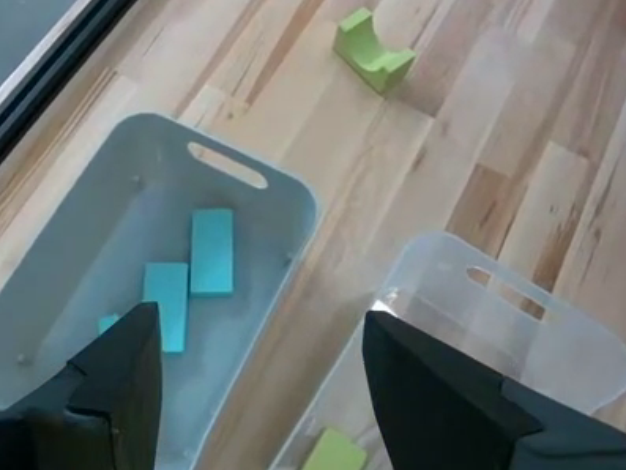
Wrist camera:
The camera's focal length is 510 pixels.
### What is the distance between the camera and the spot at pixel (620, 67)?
Roughly 0.485 m from the viewpoint.

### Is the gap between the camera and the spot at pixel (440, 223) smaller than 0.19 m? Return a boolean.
false

